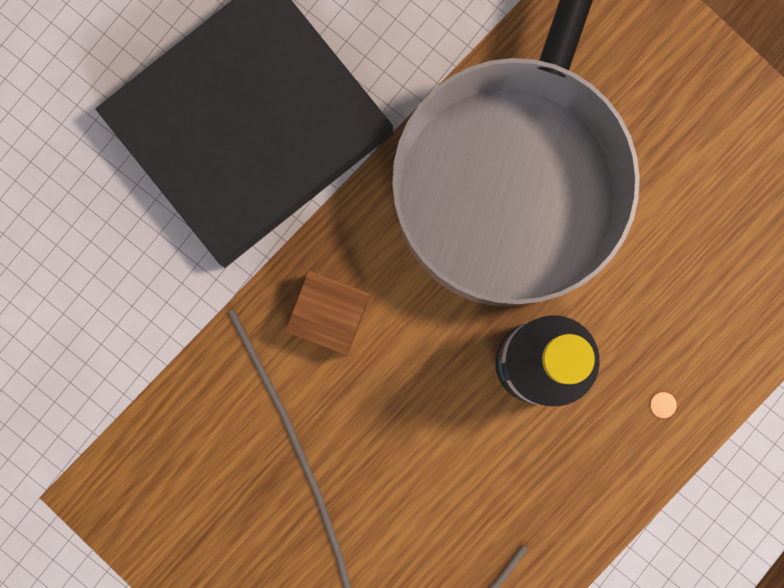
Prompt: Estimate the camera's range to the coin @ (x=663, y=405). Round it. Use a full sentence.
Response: The coin @ (x=663, y=405) lies at roughly 122 cm from the camera.

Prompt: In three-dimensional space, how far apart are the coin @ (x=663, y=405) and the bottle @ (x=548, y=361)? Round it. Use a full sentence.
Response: The straight-line distance between the coin @ (x=663, y=405) and the bottle @ (x=548, y=361) is 25 cm.

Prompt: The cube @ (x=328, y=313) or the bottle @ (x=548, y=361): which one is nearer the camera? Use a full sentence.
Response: Of the cube @ (x=328, y=313) and the bottle @ (x=548, y=361), the shallower in depth is the bottle.

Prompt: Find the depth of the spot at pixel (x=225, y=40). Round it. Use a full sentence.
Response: The z-distance from the camera to the spot at pixel (x=225, y=40) is 119 cm.

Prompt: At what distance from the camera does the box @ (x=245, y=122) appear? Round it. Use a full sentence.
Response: The box @ (x=245, y=122) appears at a camera distance of 119 cm.

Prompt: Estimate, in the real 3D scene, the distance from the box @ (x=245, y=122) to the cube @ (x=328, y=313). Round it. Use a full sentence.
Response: The estimated distance from the cube @ (x=328, y=313) to the box @ (x=245, y=122) is 15 cm.

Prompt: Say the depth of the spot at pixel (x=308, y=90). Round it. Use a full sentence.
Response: Measured from the camera, the spot at pixel (x=308, y=90) is 119 cm away.

